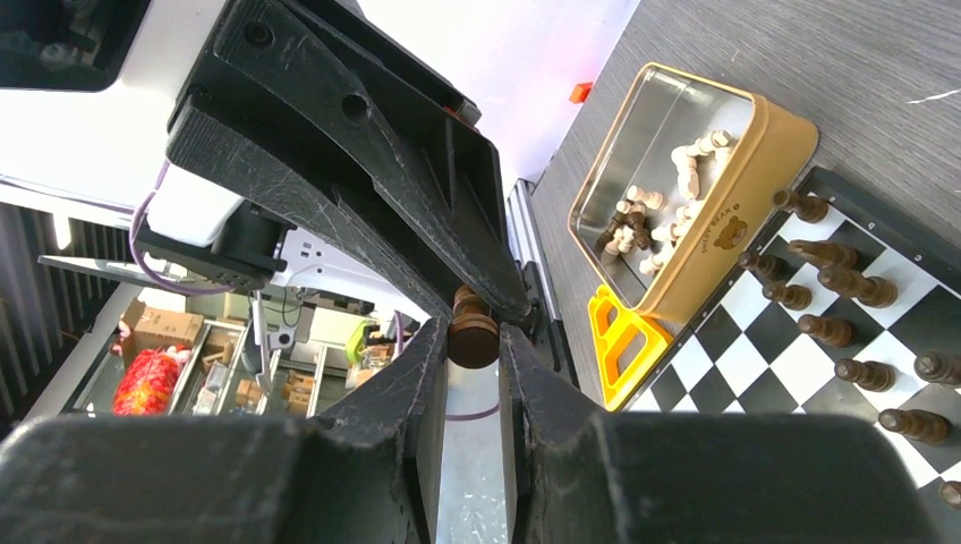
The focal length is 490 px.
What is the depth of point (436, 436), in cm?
9.2
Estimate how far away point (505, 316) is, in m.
0.158
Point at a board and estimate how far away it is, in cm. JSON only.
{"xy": [742, 365], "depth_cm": 33.0}
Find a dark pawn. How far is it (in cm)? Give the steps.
Location: (872, 374)
Edges: (834, 370), (894, 379)
Span in pixels = √((894 - 834)² + (379 - 370)²) = 61 px
True span ≈ 3.1 cm
Distance = focal length × true span / span in pixels = 490 × 3.1 / 61 = 24.9 cm
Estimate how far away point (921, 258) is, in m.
0.246
